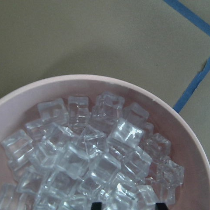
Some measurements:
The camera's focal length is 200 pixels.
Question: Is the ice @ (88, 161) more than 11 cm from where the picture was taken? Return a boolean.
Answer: True

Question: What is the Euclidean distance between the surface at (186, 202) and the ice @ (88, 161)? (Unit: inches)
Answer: Approx. 3.7 in.

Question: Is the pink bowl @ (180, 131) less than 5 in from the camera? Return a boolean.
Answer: False

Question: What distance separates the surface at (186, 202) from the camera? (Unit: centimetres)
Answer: Approx. 17.9 cm.

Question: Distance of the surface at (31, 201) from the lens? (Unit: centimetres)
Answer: Approx. 19.6 cm.

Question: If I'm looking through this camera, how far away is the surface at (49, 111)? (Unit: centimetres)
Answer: Approx. 19.3 cm.

